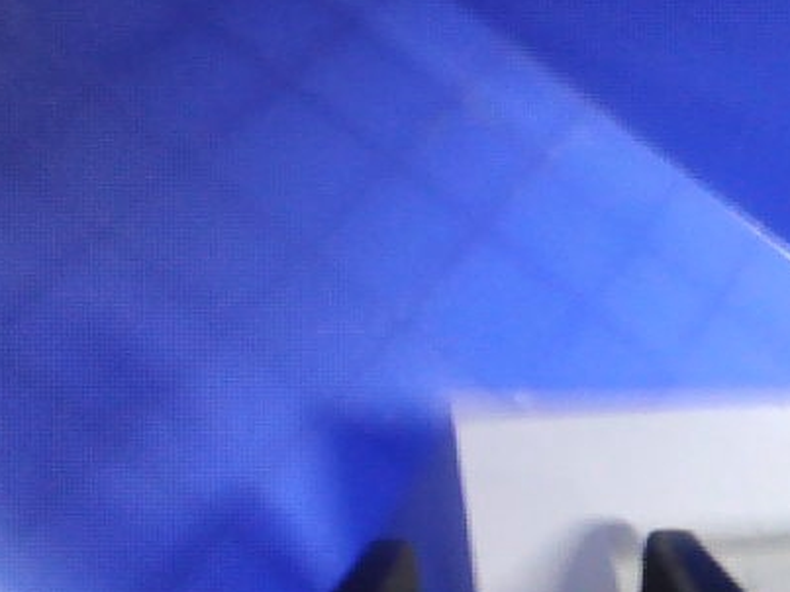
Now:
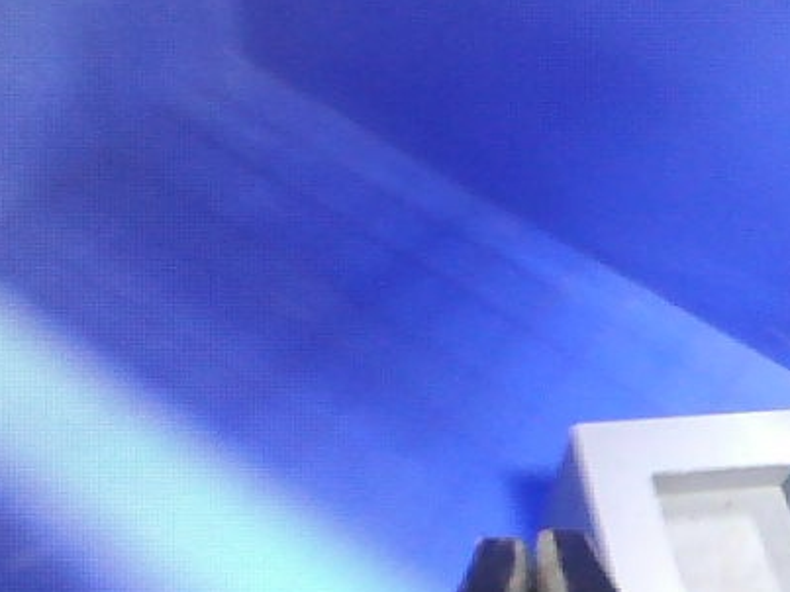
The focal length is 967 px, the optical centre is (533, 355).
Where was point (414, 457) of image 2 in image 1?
[175, 402]
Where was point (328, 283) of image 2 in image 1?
[36, 46]
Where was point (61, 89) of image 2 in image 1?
out of view
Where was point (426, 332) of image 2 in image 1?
[216, 158]
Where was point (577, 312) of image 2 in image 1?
[486, 143]
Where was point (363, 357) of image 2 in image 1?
[92, 198]
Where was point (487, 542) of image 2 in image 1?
on the gripper
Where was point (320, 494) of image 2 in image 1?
out of view
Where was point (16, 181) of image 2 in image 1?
out of view
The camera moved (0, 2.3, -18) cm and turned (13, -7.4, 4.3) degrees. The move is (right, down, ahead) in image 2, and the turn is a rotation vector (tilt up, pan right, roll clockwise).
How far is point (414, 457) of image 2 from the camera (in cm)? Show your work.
Match in image 1: (175, 402)
Lens distortion: small
Corrected for the turn = (175, 402) rotated by (-13, 7.4, -4.3) degrees = (313, 645)
Parallax in y = 645 - 457 = 188 px
Pixels from centre = 645 - 355 = 290 px
Depth = (focal length · move down - pixels from centre · move ahead) / parallax = (967 · 2.3 - 290 · (-18)) / 188 = (2224.1 - (-5220)) / 188 = 7444.1 / 188 = 39.6 cm
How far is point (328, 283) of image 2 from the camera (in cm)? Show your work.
Match in image 1: (36, 46)
Lens distortion: small
Corrected for the turn = (36, 46) rotated by (-13, 7.4, -4.3) degrees = (189, 315)
Parallax in x = 189 - 328 = -139 px
Pixels from centre = 189 - 533 = -344 px
Depth = (focal length · move right - pixels from centre · move ahead) / parallax = (967 · 0 - (-344) · (-18)) / (-139) = (0 - 6192) / (-139) = -6192 / (-139) = 44.5 cm
